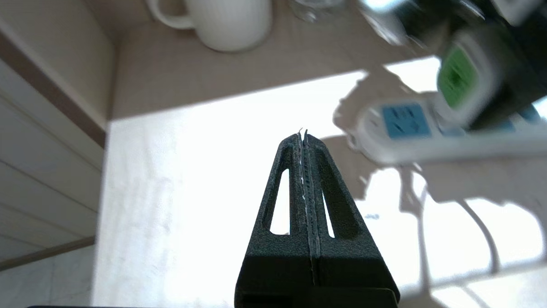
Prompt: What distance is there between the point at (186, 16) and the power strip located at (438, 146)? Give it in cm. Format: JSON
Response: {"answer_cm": 30.5}

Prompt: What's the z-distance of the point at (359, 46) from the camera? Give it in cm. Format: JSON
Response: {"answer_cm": 35.4}

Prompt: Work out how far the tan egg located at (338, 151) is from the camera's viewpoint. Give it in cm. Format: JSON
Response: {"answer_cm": null}

